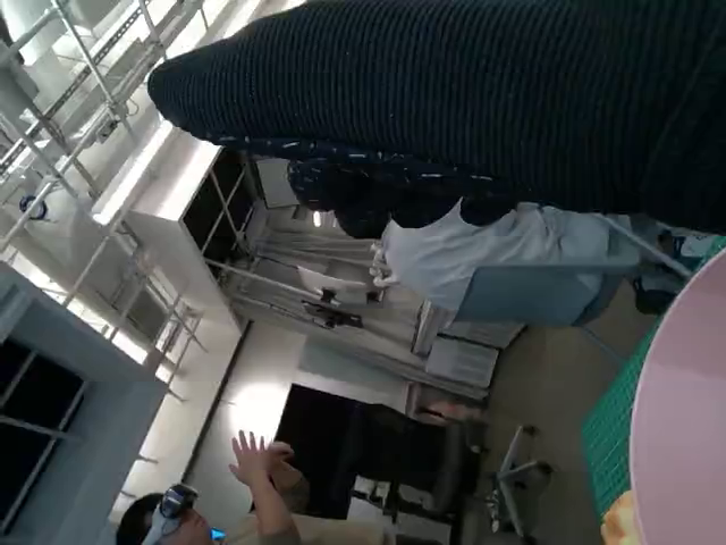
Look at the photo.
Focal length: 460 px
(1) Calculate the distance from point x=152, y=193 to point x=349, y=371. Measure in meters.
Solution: 2.527 m
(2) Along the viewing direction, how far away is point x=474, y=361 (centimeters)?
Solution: 412.0 cm
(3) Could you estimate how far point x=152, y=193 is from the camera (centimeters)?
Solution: 312.1 cm
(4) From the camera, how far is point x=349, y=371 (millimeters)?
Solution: 4620 mm
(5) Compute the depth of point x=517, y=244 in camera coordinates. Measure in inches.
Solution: 48.3 in
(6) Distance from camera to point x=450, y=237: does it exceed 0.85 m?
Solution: yes
